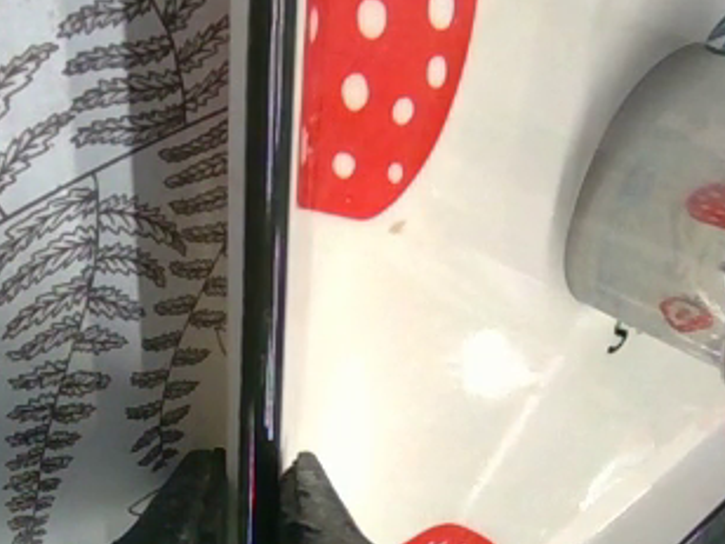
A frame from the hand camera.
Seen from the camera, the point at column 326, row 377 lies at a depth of 15.5 cm.
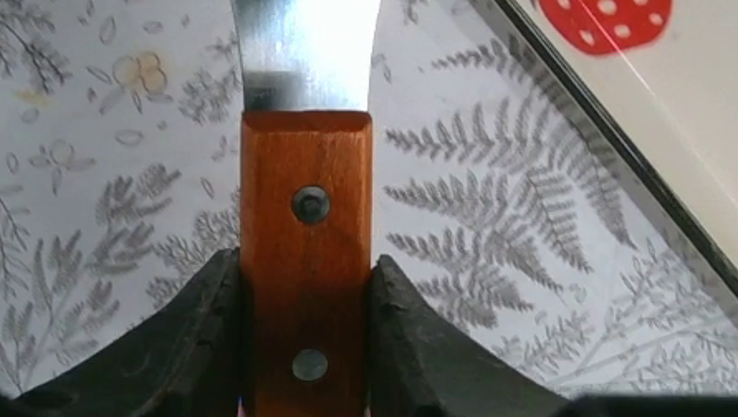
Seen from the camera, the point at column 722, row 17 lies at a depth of 24.7 cm.
